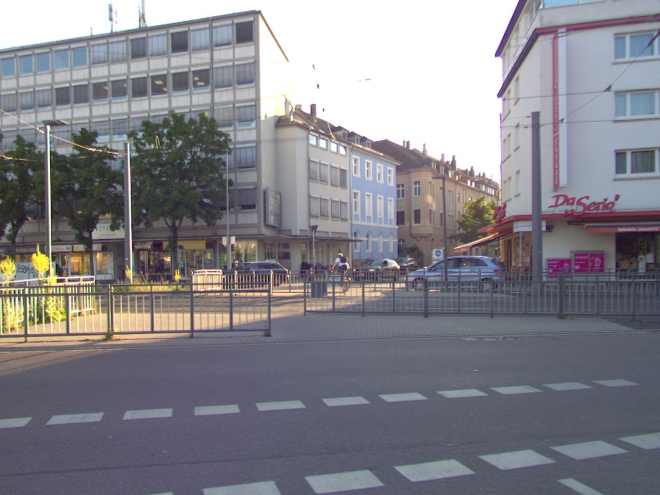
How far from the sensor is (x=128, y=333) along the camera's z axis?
842 centimetres

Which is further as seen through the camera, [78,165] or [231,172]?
[231,172]

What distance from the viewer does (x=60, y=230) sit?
39177 mm

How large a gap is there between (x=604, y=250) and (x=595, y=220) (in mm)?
1511

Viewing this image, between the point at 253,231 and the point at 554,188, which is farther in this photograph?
the point at 253,231

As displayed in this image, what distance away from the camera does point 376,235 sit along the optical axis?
178 ft

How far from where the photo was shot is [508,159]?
34.4 metres

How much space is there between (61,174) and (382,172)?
3374cm

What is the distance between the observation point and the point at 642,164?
2707 centimetres

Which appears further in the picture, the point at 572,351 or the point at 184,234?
the point at 184,234

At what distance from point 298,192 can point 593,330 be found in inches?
1310

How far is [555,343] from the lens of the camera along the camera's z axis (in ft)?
26.6

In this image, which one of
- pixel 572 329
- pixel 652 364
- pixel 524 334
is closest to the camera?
pixel 652 364

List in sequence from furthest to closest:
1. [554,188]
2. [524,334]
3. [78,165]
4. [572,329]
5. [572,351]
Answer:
[78,165] → [554,188] → [572,329] → [524,334] → [572,351]

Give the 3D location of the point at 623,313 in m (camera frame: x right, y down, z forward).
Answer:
(6.39, 1.43, 11.73)

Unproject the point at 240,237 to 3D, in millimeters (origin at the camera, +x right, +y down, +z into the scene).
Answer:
(-6536, -730, 35307)

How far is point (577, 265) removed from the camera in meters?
26.4

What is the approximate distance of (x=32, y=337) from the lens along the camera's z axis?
7849mm

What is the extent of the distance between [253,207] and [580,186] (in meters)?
21.3

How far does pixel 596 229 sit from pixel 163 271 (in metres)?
29.7

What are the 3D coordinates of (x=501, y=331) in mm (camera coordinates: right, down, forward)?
(3049, 1478, 9298)

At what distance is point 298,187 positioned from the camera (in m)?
41.5

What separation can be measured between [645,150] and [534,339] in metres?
22.8
